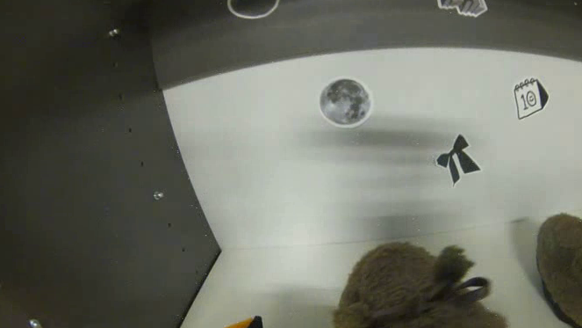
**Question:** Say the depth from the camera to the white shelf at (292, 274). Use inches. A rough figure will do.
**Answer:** It's about 9 inches away.

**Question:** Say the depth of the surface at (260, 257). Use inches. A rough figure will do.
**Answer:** It's about 11 inches away.

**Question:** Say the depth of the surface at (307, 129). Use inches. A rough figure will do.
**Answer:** It's about 9 inches away.

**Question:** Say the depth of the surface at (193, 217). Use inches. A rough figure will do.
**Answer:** It's about 10 inches away.

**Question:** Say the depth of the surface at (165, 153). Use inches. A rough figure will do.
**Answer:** It's about 9 inches away.

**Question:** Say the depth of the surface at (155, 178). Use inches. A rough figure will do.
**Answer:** It's about 8 inches away.

